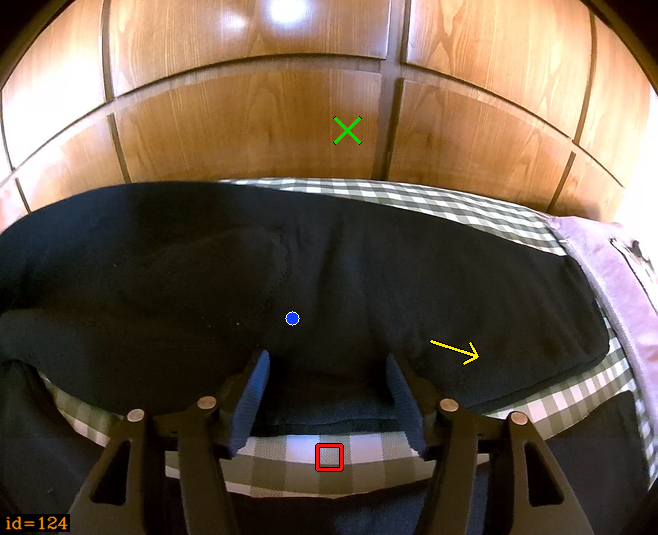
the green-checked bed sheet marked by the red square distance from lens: 3.8 in
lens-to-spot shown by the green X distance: 11.1 in
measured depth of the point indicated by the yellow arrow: 4.8 in
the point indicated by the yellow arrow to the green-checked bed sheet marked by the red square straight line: 3.8 in
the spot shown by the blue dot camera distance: 5.4 in
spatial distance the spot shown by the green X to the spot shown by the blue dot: 10.5 in
